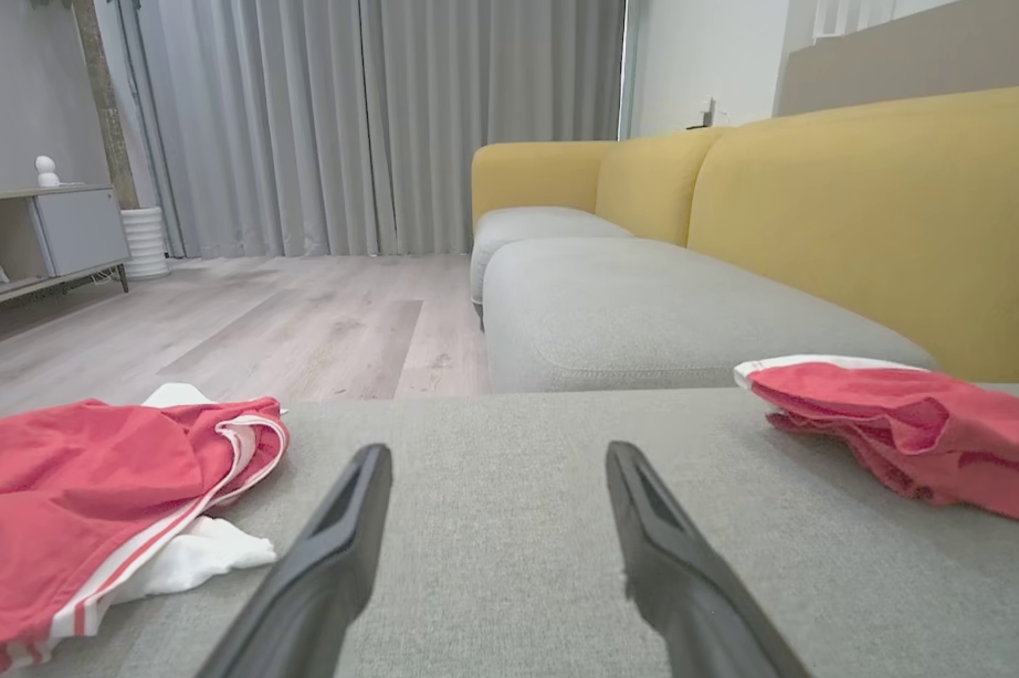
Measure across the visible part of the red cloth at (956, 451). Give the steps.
Real size ≈ 7.0 cm
Edge pixels: (942, 505), (974, 386)
Size in pixels = √((974 − 942)² + (505 − 386)²) = 123 px
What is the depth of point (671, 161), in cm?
174.3
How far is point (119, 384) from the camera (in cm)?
151.1
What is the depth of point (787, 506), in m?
0.300
